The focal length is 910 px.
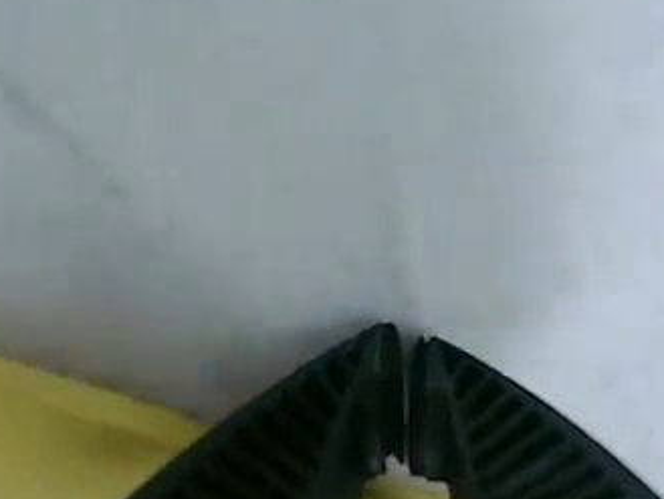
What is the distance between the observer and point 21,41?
121 mm

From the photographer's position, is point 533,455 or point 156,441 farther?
point 156,441

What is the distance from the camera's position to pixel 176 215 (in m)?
0.128

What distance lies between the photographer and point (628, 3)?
0.121m

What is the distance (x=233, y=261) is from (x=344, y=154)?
0.071 ft

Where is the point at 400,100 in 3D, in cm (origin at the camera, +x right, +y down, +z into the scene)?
(0.9, -2.0, 12.4)

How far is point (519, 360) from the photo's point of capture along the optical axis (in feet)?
0.442

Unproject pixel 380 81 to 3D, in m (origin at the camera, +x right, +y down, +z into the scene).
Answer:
(0.007, -0.023, 0.123)

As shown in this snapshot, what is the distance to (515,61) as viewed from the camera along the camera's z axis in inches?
4.83

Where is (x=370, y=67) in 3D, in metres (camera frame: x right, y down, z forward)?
(0.005, -0.025, 0.123)

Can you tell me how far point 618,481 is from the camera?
0.093 meters

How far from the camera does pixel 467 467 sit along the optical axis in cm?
9.8

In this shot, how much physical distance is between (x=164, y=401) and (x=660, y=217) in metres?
0.077

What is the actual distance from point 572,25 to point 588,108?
0.039 feet

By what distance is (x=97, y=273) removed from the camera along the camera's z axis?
0.427ft

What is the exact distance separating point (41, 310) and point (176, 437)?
0.085 feet

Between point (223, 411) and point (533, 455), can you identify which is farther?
point (223, 411)

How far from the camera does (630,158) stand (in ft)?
0.416

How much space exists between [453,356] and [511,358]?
2.0cm

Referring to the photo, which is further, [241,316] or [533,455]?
[241,316]

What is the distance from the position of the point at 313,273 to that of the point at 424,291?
0.053 feet
